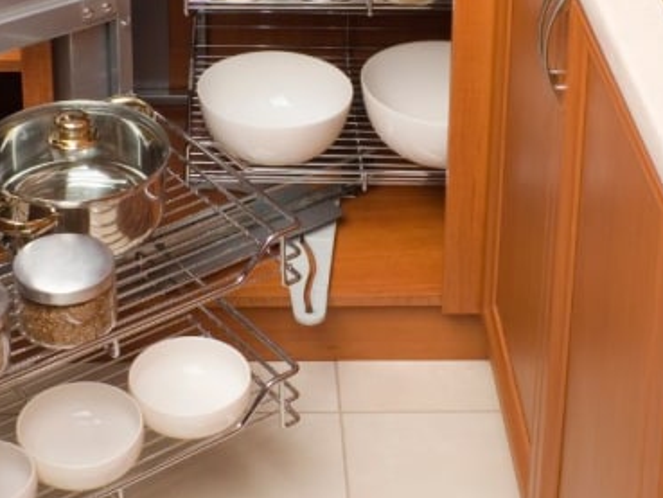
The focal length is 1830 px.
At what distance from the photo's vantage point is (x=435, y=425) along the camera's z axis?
2.50 metres

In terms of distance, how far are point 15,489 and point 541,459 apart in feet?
1.94

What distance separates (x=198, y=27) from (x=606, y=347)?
1244 millimetres

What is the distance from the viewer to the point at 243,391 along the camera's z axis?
2.21 metres

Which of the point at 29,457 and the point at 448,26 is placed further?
the point at 448,26

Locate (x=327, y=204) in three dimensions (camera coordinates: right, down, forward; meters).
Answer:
(-0.01, -0.06, 2.65)

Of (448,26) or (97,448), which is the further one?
(448,26)

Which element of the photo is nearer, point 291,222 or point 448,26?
point 291,222

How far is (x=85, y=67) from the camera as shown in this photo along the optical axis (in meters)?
2.32

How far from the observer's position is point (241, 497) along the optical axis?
2.35 meters

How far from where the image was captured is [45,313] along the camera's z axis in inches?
79.8

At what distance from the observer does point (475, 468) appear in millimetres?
2419

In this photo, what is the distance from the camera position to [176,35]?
2868mm

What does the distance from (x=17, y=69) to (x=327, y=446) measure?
0.65 meters

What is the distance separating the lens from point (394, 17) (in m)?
2.83

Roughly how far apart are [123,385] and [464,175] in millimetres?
557

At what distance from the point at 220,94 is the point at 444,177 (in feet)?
1.09

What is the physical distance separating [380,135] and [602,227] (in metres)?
0.86

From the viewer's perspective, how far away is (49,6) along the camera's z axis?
217 cm

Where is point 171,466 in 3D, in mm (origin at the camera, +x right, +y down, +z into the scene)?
(-208, 283, 2384)

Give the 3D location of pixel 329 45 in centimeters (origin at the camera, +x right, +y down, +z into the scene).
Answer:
(0, -32, 286)
